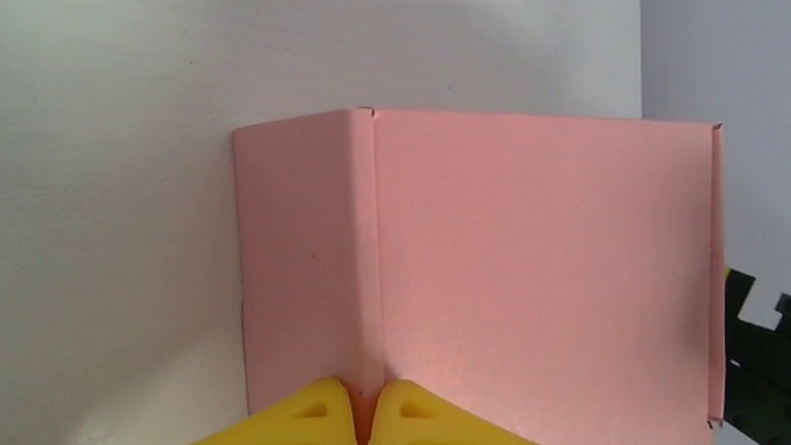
Estimate how far the paper box at pixel (535, 278) sits to the left or right of the gripper tips. Report lengths in centimeters. A rough figure will do. Answer in a sentence.
Answer:
The side offset from the fingertips to the paper box at pixel (535, 278) works out to 4 centimetres to the right.
gripper pushed 5 centimetres where it points... still short of the paper box at pixel (535, 278)? Reply YES or NO.
Answer:
NO
